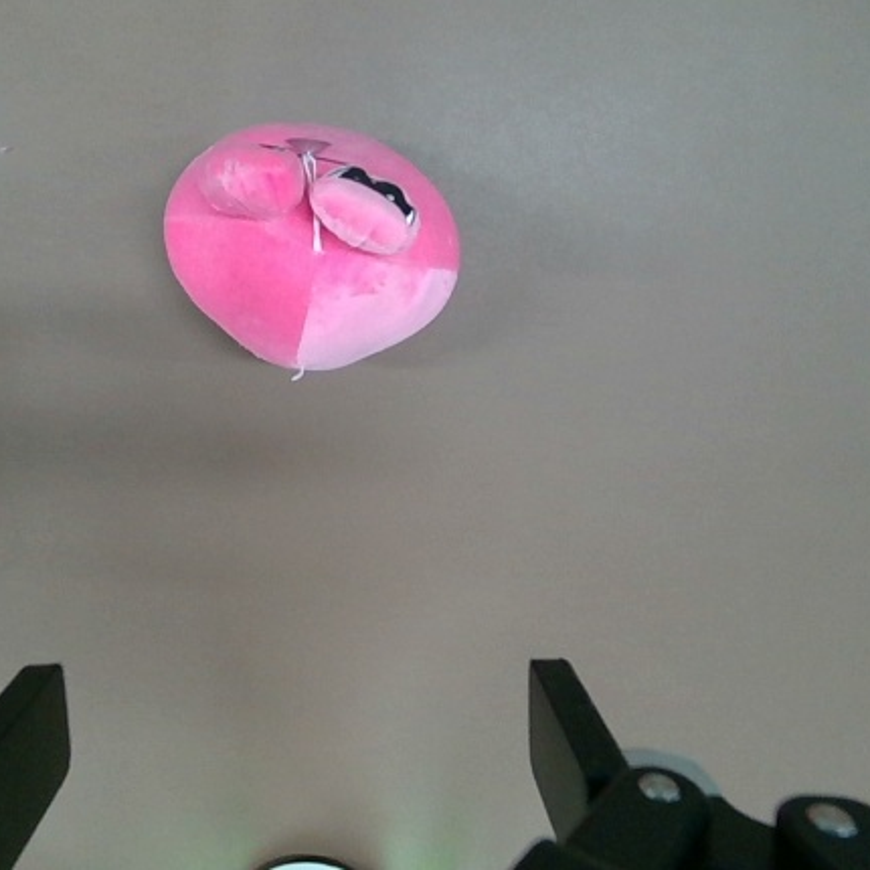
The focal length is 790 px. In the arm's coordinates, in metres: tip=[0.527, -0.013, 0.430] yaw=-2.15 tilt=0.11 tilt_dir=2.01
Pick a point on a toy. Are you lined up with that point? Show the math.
Toy: pixel (312, 241)
Going straight down, the gripper lands at: (363, 347)
Offset right in the picture ~ -0.021 m
Offset up in the picture ~ 0.082 m
Picture right, in the arm's axes = (cos(yaw), sin(yaw)) = (cos(-2.15), sin(-2.15)) = (-0.547, -0.837)
Picture up, in the arm's axes = (-sin(yaw), cos(yaw)) = (0.837, -0.547)
Move = offset right * picture right + offset up * picture up = -0.021 * (-0.547, -0.837) + 0.082 * (0.837, -0.547) = (0.080, -0.027) m
Target = tip + move = (0.527, -0.013) + (0.080, -0.027) = (0.607, -0.040) m
Length of the move = sqrt(0.080**2 + (-0.027)**2) = 0.084 m
Lined up (within 0.02 m)? 0.084 >= 0.02, so no
